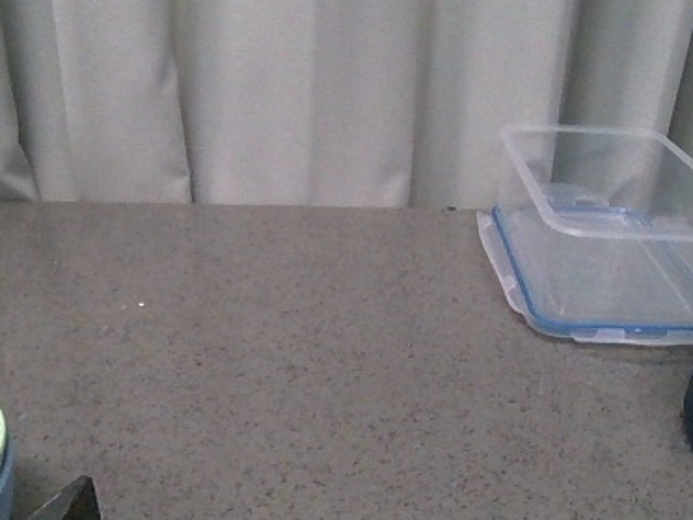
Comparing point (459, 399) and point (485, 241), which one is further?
point (485, 241)

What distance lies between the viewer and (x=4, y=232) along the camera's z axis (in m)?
0.611

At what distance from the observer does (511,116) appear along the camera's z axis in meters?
0.640

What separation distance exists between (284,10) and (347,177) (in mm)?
147

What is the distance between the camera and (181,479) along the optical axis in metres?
0.352

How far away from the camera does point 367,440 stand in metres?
0.380

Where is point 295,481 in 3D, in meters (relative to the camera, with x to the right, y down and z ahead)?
(-0.025, 0.108, 0.352)

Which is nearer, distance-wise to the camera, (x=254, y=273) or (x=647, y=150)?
(x=254, y=273)

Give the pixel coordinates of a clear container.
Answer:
[606,230]

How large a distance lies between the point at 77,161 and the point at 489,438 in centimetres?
45.0

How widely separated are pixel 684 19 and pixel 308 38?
29.5cm

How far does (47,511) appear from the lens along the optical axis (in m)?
0.087

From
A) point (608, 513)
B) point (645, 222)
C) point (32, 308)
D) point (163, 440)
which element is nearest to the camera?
point (608, 513)

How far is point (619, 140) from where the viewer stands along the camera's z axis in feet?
2.088

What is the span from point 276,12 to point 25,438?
14.83 inches

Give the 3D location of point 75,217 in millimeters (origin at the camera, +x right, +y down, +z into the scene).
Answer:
(-234, -37, 640)

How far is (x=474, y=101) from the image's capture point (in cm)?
63.5

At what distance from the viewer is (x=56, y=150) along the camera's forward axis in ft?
2.176
